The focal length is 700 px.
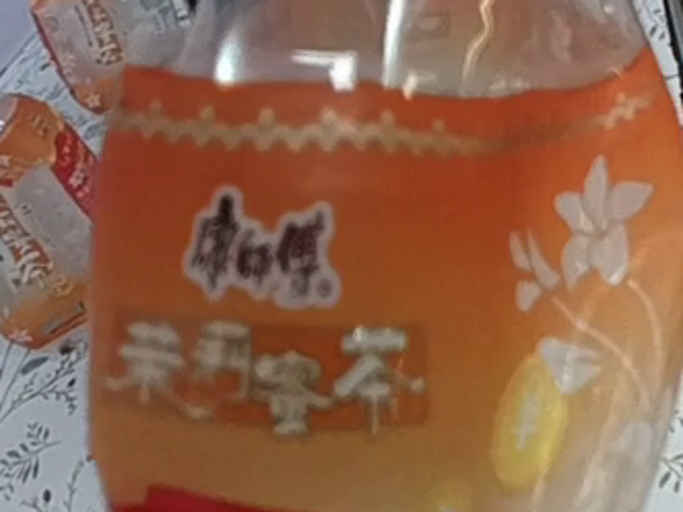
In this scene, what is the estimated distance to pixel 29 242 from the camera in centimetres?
38.2

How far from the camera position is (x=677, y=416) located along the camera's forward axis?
28.5 cm

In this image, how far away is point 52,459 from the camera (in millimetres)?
371

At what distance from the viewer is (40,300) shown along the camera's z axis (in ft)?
1.30

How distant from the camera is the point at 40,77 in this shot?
2.299 feet

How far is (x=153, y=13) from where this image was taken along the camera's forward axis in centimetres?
53.3

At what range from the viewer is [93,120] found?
1.967 feet

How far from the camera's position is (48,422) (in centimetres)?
39.0
